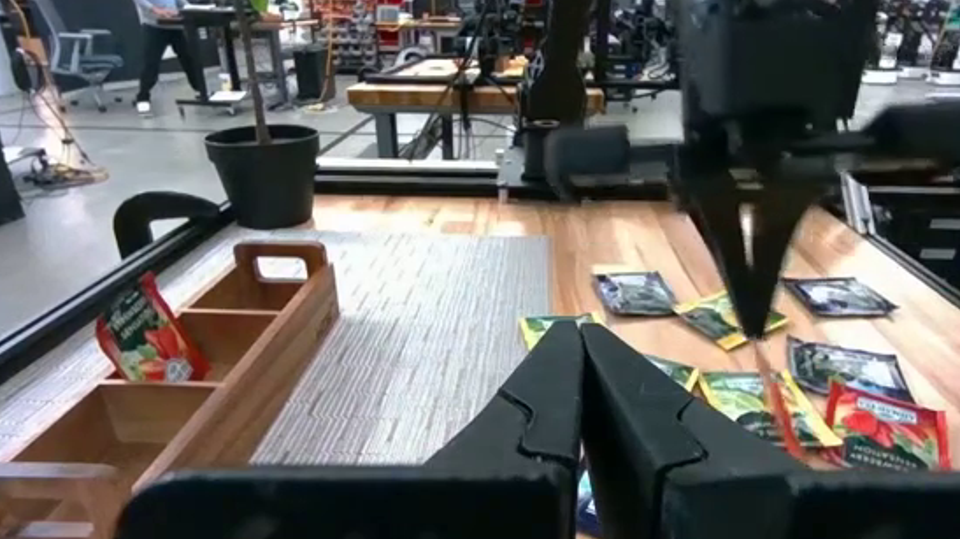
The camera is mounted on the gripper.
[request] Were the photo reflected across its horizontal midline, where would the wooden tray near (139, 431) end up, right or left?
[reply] Left.
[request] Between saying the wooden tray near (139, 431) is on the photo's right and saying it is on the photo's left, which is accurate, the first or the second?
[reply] The second.
